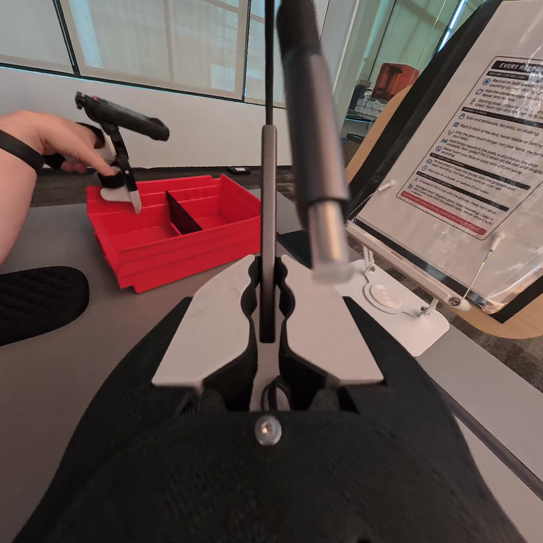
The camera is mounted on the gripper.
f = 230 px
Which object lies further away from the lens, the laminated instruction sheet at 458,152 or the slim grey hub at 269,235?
The laminated instruction sheet.
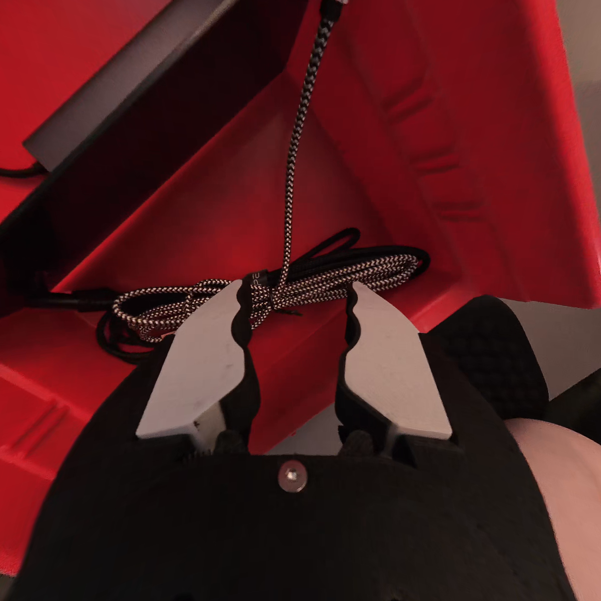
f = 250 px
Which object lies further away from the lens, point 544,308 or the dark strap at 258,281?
Point 544,308.
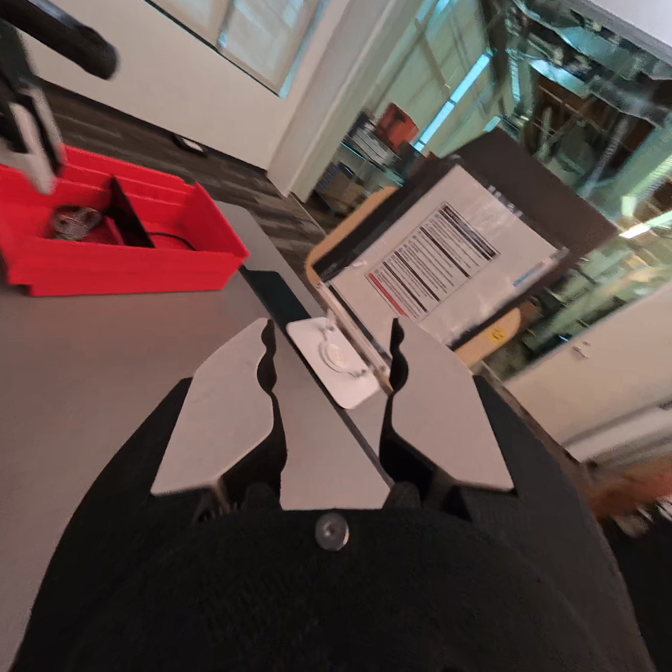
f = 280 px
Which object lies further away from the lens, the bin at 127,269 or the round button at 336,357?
The round button.
